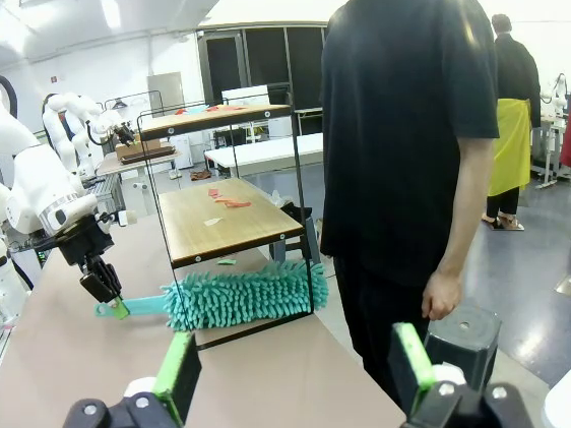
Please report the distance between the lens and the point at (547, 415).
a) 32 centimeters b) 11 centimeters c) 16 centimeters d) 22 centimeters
a)
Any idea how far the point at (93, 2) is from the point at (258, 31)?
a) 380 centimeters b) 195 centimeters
a)
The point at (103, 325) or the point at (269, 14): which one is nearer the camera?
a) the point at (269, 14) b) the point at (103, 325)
b)
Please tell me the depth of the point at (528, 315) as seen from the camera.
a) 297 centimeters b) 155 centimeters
b)
